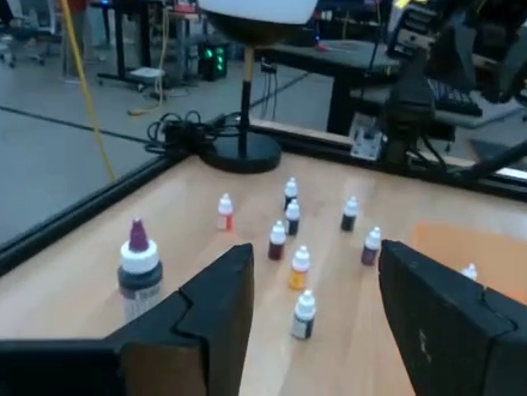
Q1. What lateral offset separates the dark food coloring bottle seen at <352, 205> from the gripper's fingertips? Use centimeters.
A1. 9.0 centimeters to the right

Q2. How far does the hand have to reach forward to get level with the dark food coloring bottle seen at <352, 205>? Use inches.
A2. 15.4 inches

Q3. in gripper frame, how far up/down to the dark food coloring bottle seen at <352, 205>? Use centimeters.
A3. 15.2 centimeters down

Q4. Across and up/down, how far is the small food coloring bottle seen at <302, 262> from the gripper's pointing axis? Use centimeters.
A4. 1.5 centimeters to the right, then 16.1 centimeters down

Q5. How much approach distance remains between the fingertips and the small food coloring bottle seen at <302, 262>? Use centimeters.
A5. 26.1 centimeters

